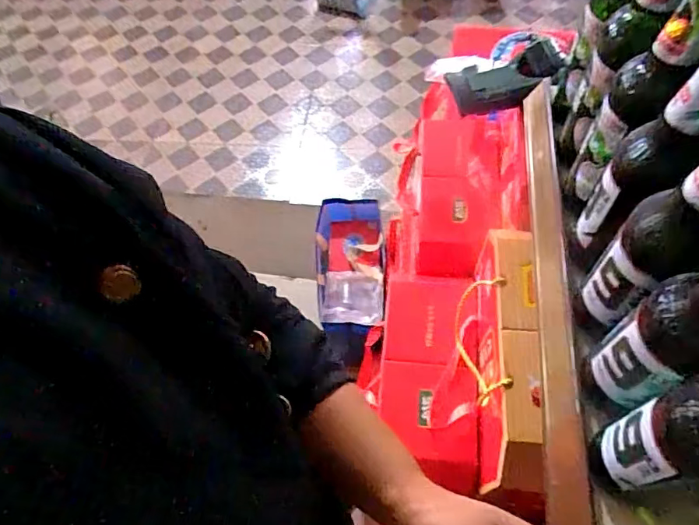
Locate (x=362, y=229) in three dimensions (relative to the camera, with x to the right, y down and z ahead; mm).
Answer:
(35, -90, 1363)

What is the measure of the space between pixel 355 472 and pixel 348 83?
195.5cm

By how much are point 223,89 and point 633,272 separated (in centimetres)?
228.1

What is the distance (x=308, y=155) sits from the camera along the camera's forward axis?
2.00 meters

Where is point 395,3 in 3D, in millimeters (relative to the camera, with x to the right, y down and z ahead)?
(227, -1289, 2485)

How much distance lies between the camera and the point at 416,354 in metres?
0.77

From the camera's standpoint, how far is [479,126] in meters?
0.96

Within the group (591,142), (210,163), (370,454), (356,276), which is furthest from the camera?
(210,163)

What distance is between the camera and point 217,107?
7.126ft

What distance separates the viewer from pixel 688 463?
411mm

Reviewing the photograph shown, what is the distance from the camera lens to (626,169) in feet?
1.35

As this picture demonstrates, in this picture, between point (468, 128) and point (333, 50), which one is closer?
point (468, 128)

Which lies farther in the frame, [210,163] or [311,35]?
[311,35]

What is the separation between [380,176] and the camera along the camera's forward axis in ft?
6.03

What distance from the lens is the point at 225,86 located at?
236.7 centimetres

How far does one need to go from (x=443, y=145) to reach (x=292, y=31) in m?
1.76

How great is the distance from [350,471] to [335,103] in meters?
1.89

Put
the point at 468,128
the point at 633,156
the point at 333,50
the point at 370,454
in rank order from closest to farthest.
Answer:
the point at 370,454 → the point at 633,156 → the point at 468,128 → the point at 333,50

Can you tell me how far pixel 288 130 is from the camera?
207.2cm

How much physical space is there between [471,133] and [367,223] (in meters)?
0.47

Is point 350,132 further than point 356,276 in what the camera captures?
Yes

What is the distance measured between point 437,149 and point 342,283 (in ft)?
1.45

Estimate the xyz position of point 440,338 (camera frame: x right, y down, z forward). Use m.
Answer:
(0.139, 0.116, 0.763)
